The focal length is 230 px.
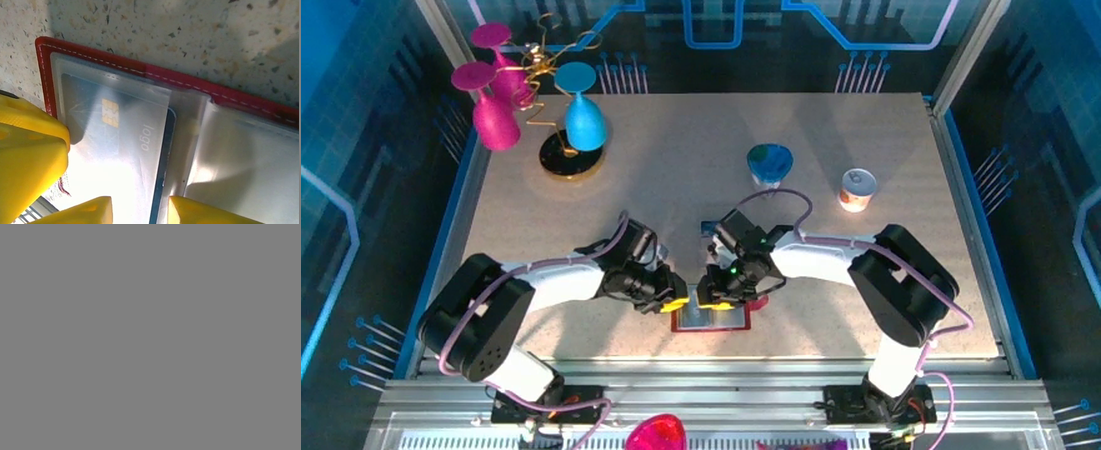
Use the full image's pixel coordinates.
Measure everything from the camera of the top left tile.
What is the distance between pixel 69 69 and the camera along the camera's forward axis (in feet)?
0.32

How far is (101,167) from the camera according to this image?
11.0 cm

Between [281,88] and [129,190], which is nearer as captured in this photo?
[281,88]

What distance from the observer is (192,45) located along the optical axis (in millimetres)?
71

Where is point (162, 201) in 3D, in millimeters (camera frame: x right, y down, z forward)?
(6, 38, 96)

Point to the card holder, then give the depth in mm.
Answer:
(124,67), 85 mm

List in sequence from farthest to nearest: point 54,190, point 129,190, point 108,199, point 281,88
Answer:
point 54,190 > point 129,190 > point 108,199 > point 281,88

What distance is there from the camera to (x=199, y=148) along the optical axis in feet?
0.25

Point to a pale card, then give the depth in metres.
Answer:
[115,135], 0.096 metres

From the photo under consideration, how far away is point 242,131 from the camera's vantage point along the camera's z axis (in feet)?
0.23

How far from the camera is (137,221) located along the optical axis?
0.366 ft

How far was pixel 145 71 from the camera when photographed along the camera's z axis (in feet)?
0.27

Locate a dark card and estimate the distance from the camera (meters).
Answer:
(161, 173), 0.090 meters

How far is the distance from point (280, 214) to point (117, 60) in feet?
0.25

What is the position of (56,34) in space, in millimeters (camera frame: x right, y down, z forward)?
(-42, -35, 102)

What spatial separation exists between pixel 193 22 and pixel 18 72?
0.11 meters

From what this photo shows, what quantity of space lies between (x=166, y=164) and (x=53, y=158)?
4.5 cm

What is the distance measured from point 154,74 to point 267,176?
0.05 meters

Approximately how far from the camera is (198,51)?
0.07 m

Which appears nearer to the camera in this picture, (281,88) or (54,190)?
(281,88)
